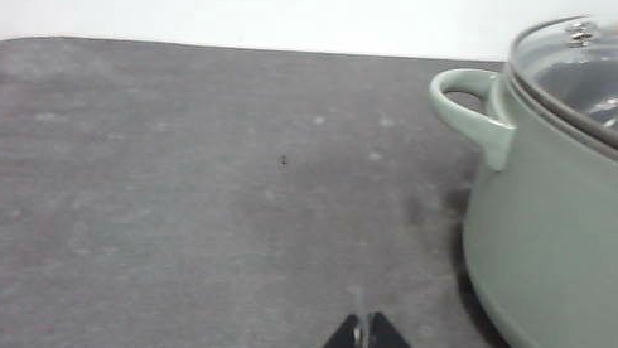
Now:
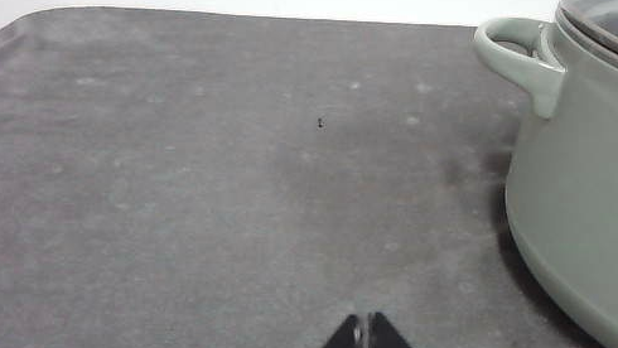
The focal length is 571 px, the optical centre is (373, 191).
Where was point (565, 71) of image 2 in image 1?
[513, 128]
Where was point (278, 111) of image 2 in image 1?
[241, 148]
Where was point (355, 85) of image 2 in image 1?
[318, 119]
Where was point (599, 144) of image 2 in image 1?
[547, 200]
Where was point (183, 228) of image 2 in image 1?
[143, 274]
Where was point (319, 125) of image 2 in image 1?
[283, 162]
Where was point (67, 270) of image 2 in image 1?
[23, 322]
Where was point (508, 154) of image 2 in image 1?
[467, 194]
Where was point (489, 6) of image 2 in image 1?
[451, 40]
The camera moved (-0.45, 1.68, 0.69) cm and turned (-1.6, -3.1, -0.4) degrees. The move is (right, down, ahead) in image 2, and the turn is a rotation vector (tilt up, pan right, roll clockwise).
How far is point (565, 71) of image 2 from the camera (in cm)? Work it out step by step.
Match in image 1: (513, 128)
Lens distortion: small
Without the rotation = (513, 128) rotated by (1.6, 3.1, 0.4) degrees = (547, 112)
Disparity in y = 112 − 71 = 41 px
Pixels from centre = 112 − 191 = -79 px
Depth = (focal length × move down − pixels from centre × move ahead) / disparity = (571 × 1.68 − (-79) × 0.69) / 41 = (959.28 − (-54.51)) / 41 = 1013.79 / 41 = 24.7 cm
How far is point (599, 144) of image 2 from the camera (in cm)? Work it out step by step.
Match in image 1: (547, 200)
Lens distortion: small
Without the rotation = (547, 200) rotated by (1.6, 3.1, 0.4) degrees = (581, 185)
Disparity in y = 185 − 144 = 41 px
Pixels from centre = 185 − 191 = -6 px
Depth = (focal length × move down − pixels from centre × move ahead) / disparity = (571 × 1.68 − (-6) × 0.69) / 41 = (959.28 − (-4.14)) / 41 = 963.42 / 41 = 23.5 cm
